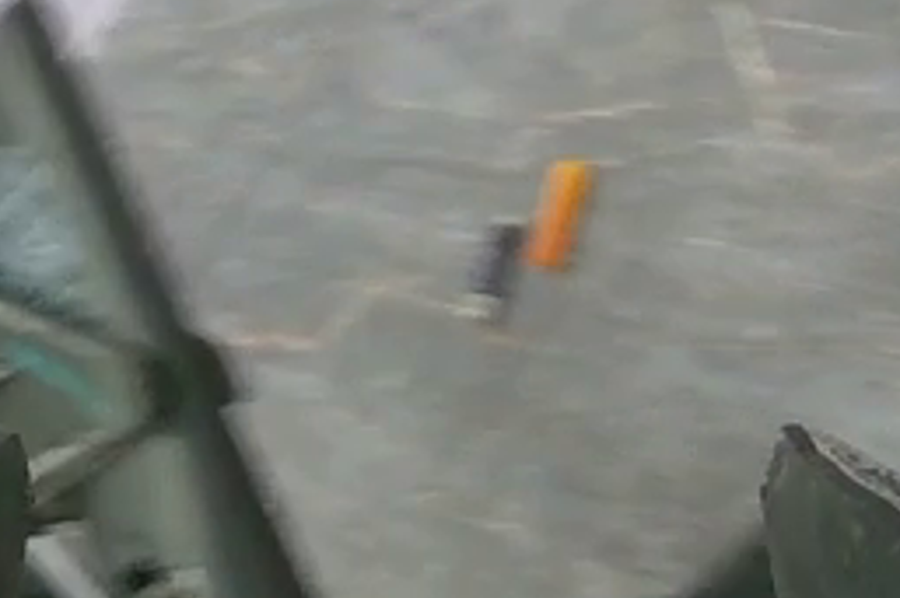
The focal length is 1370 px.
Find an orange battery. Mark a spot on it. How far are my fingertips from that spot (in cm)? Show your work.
Where the fingertips would meet: pixel (389, 463), depth ≈ 14.9 cm
Orange battery: pixel (569, 187), depth ≈ 50.7 cm
Forward = object depth − fingertip depth = 50.7 − 14.9 = 35.8 cm
Right of the fingertips ≈ 6.1 cm
Down from the fingertips ≈ -5.8 cm
Straight-line distance = √(forward² + right² + down²) = √(35.8² + 6.1² + (-5.8)²) = 36.8 cm
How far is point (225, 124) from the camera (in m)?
0.65
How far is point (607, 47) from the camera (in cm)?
53.3
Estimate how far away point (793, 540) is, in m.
0.14
